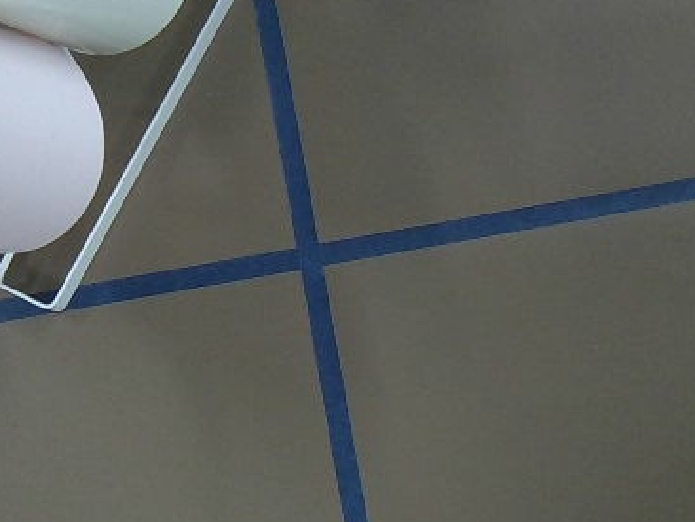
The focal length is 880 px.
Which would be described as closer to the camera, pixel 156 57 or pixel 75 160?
pixel 75 160

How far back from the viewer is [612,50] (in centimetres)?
40.1

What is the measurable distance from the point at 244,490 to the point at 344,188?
13.8cm

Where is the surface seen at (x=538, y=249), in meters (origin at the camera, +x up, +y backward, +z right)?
(0.005, -0.387, 0.083)

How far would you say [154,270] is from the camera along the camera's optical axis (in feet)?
1.257

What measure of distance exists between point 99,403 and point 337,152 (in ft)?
0.491

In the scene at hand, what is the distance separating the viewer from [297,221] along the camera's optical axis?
38.8cm

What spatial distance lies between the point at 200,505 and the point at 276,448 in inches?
1.59

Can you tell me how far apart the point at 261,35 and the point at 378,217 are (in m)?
0.096

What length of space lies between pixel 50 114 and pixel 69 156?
0.015 meters

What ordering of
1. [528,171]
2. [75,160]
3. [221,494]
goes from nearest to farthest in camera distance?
[75,160]
[221,494]
[528,171]

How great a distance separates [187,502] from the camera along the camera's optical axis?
14.48 inches

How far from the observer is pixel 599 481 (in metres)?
0.372

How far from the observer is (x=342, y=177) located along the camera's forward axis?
391mm

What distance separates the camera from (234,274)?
383mm

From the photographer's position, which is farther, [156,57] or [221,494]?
[156,57]

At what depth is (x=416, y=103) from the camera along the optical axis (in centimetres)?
39.6

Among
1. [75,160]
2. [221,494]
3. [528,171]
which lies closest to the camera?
[75,160]

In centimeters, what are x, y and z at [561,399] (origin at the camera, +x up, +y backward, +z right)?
(-5.9, -37.7, 9.1)

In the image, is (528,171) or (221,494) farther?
(528,171)

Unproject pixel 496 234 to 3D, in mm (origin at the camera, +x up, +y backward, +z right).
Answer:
(11, -388, 65)

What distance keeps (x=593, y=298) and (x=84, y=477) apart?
0.232 meters

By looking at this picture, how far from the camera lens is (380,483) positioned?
370mm
